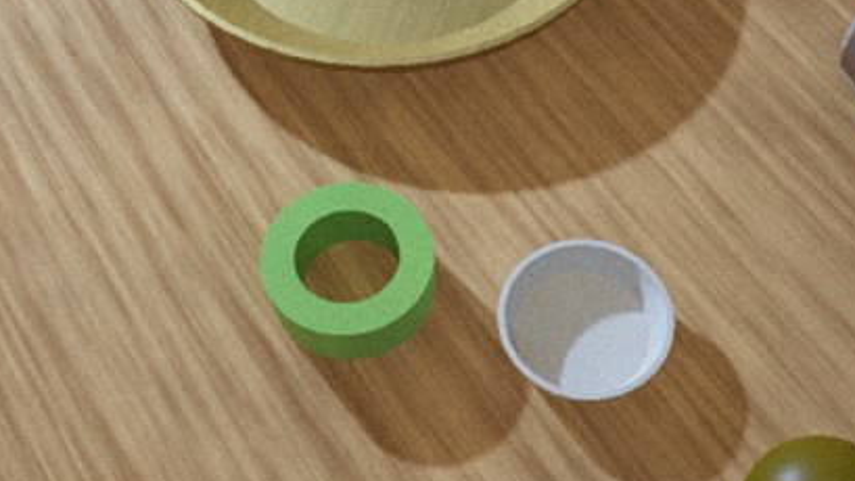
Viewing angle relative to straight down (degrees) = 29
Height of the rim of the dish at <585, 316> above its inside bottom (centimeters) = 1.1
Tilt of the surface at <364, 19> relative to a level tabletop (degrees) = 0
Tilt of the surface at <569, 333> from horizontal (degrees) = 0
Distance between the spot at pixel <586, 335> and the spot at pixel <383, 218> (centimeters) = 7.2
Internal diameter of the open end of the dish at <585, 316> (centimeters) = 4.9
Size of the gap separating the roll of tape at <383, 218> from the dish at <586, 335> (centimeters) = 2.1
